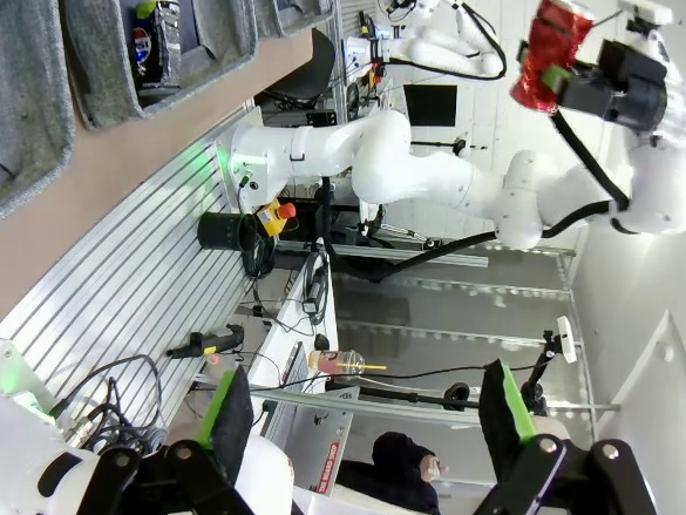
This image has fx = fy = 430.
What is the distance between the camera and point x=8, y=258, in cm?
29.2 cm.
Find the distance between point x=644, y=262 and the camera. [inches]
89.0 in.
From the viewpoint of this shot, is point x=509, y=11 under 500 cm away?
Yes.
